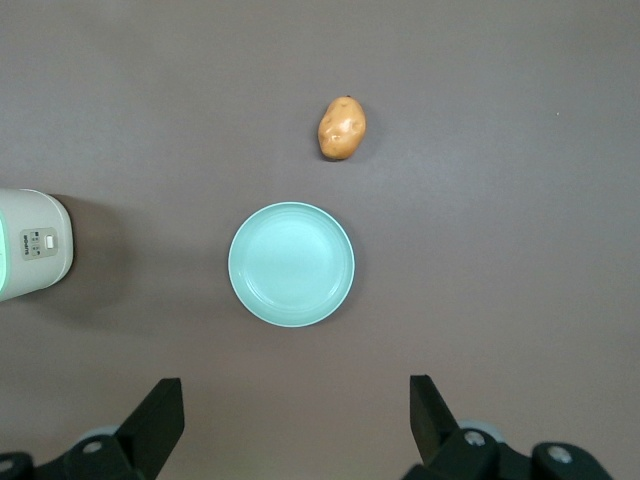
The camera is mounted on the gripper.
Let's figure out how wide the orange potato at (x=342, y=126) is. Use cm.
~6.5 centimetres
Taking depth into account, what's the distance between the small pale rounded-square panel at (x=39, y=243) and the orange potato at (x=342, y=126) (cm)?
~46.1 centimetres
